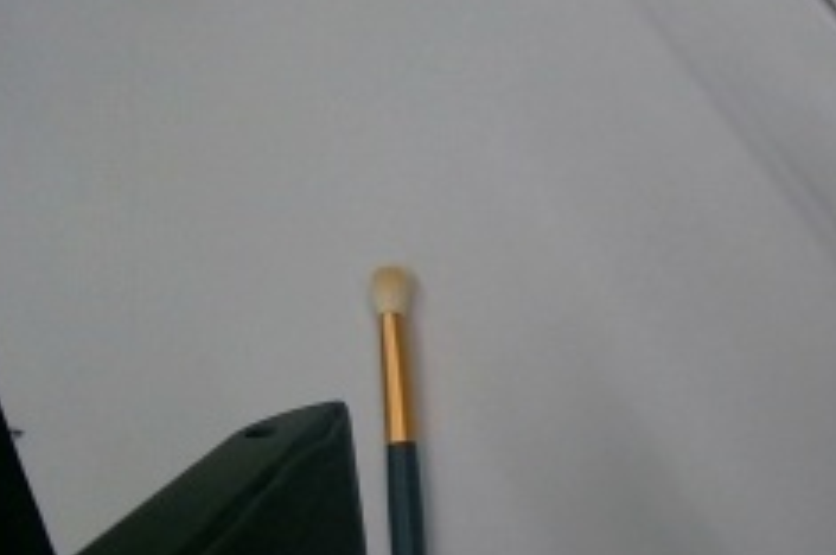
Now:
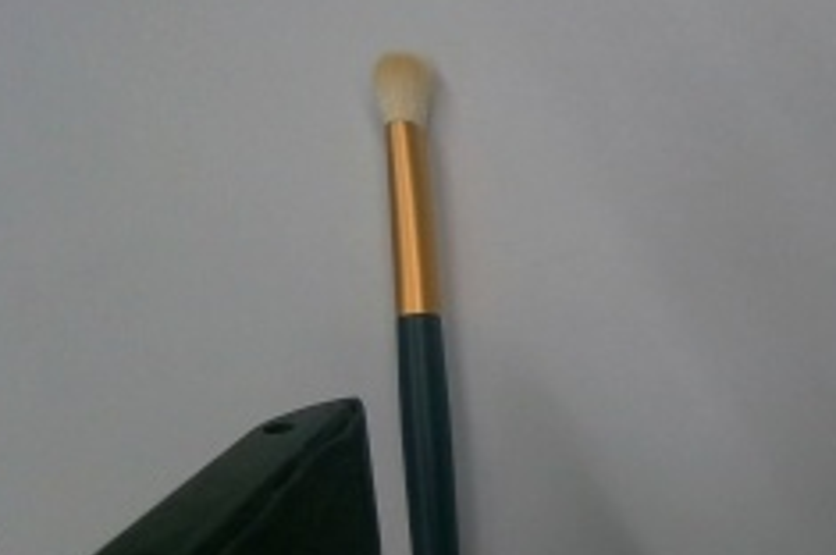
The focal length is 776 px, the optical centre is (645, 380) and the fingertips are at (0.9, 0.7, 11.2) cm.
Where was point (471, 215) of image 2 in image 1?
[439, 374]
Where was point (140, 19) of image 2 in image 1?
[204, 244]
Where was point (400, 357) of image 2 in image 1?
[388, 473]
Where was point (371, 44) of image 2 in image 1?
[369, 260]
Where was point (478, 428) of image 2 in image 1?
[449, 524]
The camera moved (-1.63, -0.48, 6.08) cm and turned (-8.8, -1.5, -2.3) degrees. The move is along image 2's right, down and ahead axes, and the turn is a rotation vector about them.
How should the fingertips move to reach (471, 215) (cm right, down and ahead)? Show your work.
In image 1: (439, 374)
Lens distortion: small
With the camera's turn undone = (439, 374) rotated by (8.8, 1.5, 2.3) degrees = (461, 246)
Shift in y = 246 - 215 = 31 px
Pixels from centre = 246 - 380 = -134 px
Depth = (focal length × move down - pixels from centre × move ahead) / shift = (776 × (-0.48) - (-134) × 6.08) / 31 = (-372.48 - (-814.72)) / 31 = 442.24 / 31 = 14.3 cm
Right of the camera = (x - centre x) × depth / focal length = (471 - 645) × 14.3 / 776 = -3.2 cm
Down from the camera = (y - centre y) × depth / focal length = (215 - 380) × 14.3 / 776 = -3.0 cm
Offset = (right, down, depth) - fingertips = (-3.2, -3.0, 14.3) - (0.9, 0.7, 11.2) = (-4.1, -3.7, 3.1) cm
If I closed now, would that point be between the fingertips? no
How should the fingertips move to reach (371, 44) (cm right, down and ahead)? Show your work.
In image 1: (369, 260)
Lens distortion: small
With the camera's turn undone = (369, 260) rotated by (8.8, 1.5, 2.3) degrees = (389, 125)
Shift in y = 125 - 44 = 81 px
Pixels from centre = 125 - 380 = -255 px
Depth = (focal length × move down - pixels from centre × move ahead) / shift = (776 × (-0.48) - (-255) × 6.08) / 81 = (-372.48 - (-1550.4)) / 81 = 1177.92 / 81 = 14.5 cm
Right of the camera = (x - centre x) × depth / focal length = (371 - 645) × 14.5 / 776 = -5.1 cm
Down from the camera = (y - centre y) × depth / focal length = (44 - 380) × 14.5 / 776 = -6.3 cm
Offset = (right, down, depth) - fingertips = (-5.1, -6.3, 14.5) - (0.9, 0.7, 11.2) = (-6.0, -7.0, 3.3) cm
If I closed now, would that point be between the fingertips? no
